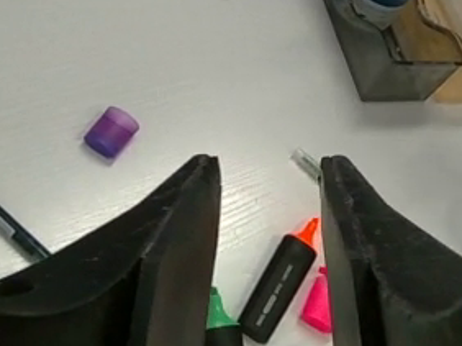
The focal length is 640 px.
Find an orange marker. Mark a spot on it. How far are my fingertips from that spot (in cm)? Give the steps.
Where the fingertips would meet: pixel (267, 166), depth ≈ 14.9 cm
Orange marker: pixel (294, 258), depth ≈ 44.0 cm
Ahead = object depth − fingertip depth = 44.0 − 14.9 = 29.1 cm
Right of the fingertips ≈ 0.7 cm
Down from the fingertips ≈ 9.5 cm
Straight-line distance = √(ahead² + right² + down²) = √(29.1² + 0.7² + 9.5²) = 30.6 cm
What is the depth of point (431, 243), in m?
0.091
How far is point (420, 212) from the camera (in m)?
0.525
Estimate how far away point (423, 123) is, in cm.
58.4
